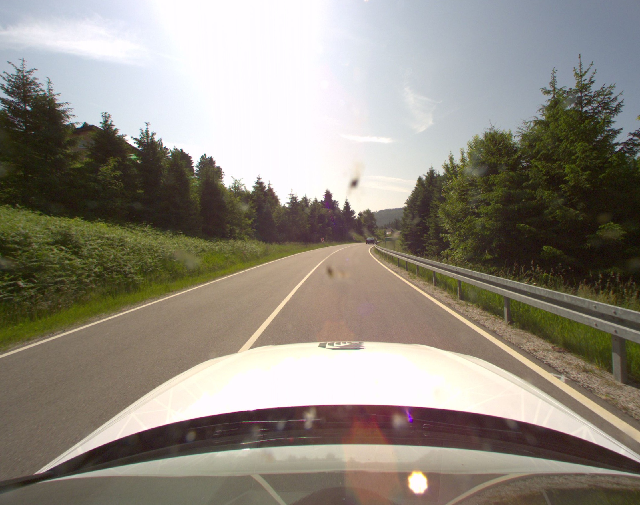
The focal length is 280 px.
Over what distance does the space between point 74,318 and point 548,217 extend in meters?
17.9

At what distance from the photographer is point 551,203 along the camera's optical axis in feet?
34.8

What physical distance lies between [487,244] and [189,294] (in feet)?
41.6

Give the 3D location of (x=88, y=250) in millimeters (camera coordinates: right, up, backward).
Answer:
(-7579, 82, -9665)

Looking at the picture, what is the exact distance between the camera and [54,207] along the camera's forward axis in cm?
1647

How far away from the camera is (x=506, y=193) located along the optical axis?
1189 cm

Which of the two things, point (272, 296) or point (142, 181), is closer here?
point (272, 296)

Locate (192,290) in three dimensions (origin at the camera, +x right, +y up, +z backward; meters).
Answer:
(-4.02, -1.17, -9.19)

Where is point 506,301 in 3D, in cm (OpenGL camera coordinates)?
(362, -93, -521)

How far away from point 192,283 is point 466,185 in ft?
55.4

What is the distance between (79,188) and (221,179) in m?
12.2

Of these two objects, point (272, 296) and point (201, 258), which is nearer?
point (272, 296)

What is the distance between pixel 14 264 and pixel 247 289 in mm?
5657

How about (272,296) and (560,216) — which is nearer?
(272,296)

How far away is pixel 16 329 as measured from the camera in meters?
5.60

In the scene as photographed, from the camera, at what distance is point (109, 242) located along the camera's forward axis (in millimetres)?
10862

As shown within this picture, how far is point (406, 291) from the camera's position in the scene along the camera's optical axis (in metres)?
7.63

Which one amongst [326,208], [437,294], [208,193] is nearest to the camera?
[437,294]

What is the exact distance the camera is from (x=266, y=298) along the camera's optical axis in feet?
23.3

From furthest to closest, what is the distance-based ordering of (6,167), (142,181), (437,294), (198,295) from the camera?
(142,181), (6,167), (198,295), (437,294)

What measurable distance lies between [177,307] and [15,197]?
53.6 ft

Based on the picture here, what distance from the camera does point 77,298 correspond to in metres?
8.23

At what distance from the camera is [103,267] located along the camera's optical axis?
962cm
